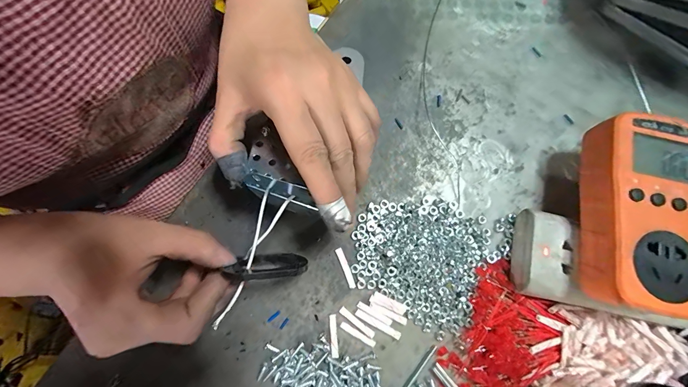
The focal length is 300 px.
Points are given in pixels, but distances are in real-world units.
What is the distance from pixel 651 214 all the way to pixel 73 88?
361mm

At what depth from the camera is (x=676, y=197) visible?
0.192 metres

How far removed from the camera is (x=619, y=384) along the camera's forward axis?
0.210m

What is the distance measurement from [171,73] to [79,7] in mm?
74

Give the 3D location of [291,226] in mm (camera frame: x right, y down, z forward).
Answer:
(-42, 26, 244)

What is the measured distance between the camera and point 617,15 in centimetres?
27.3

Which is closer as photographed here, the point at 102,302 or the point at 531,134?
the point at 102,302

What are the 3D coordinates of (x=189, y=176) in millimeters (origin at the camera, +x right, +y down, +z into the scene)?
(-168, -18, 330)

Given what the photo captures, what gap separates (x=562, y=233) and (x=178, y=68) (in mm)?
319

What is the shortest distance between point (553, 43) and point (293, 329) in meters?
0.336

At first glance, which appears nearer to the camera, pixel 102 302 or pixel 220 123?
pixel 102 302

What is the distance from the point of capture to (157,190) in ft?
1.027

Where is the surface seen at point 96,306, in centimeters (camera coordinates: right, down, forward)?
(-12.4, 5.7, 15.3)

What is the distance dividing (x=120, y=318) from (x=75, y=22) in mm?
162

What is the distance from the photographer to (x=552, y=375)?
0.721 ft

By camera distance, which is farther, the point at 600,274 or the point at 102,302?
the point at 600,274

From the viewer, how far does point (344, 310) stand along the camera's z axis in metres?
0.235

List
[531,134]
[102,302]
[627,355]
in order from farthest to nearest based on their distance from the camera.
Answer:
1. [531,134]
2. [627,355]
3. [102,302]

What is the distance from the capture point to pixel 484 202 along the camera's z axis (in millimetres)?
253

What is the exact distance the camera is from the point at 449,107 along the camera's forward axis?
0.265 m

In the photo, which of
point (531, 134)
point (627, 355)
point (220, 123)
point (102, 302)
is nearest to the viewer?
point (102, 302)

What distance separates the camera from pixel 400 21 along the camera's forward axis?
0.908ft

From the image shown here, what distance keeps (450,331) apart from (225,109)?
22.5cm
